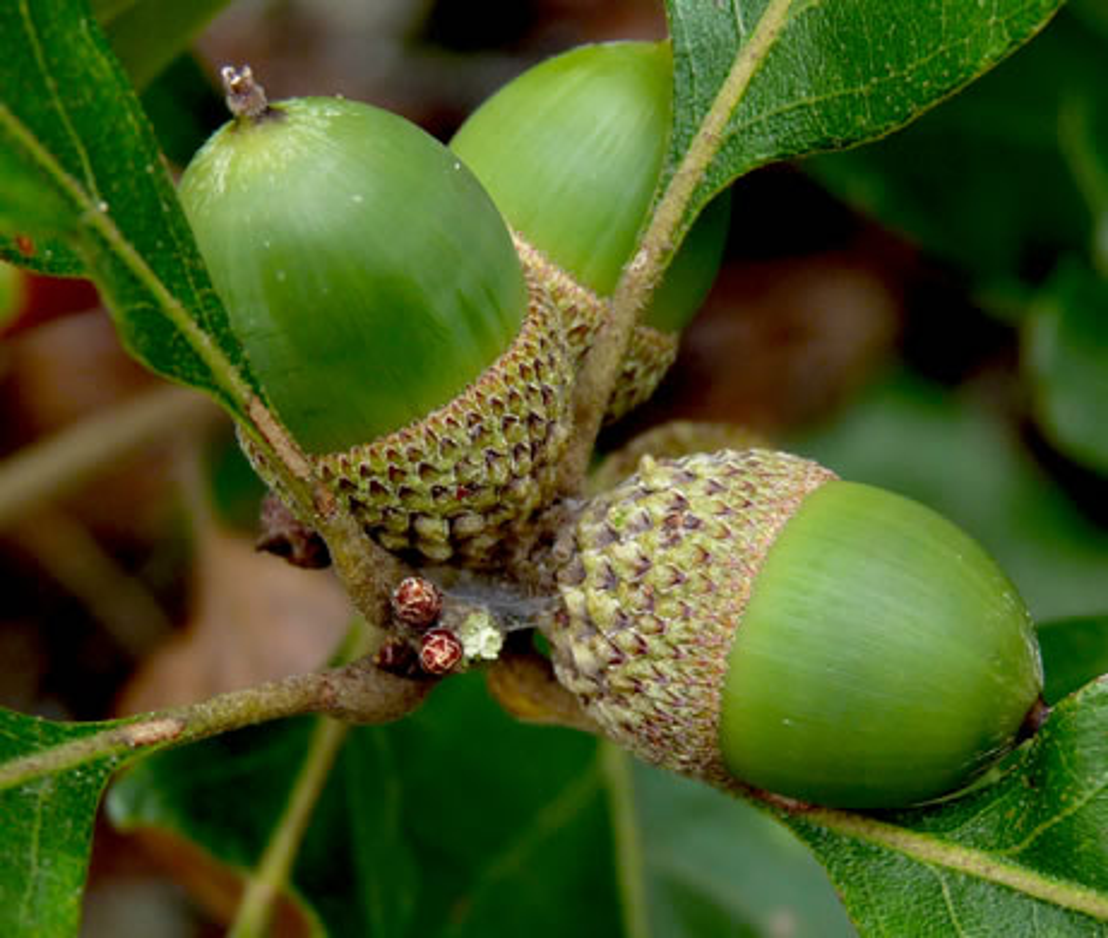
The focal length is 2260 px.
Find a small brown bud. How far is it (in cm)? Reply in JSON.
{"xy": [289, 537], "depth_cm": 12.0}
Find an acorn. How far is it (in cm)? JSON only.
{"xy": [791, 633], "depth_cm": 10.6}
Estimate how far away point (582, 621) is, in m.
0.114
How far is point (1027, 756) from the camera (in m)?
0.111
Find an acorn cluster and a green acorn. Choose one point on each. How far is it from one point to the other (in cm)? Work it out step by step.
Acorn cluster: at (484, 426), depth ≈ 11.0 cm
Green acorn: at (383, 316), depth ≈ 10.5 cm
Offset across the image ≈ 0.7 cm
Depth offset = 11.0 - 10.5 = 0.5 cm
Total distance = √(offset across the image² + depth offset²) = √(0.7² + 0.5²) = 0.9 cm
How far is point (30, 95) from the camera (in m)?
0.098
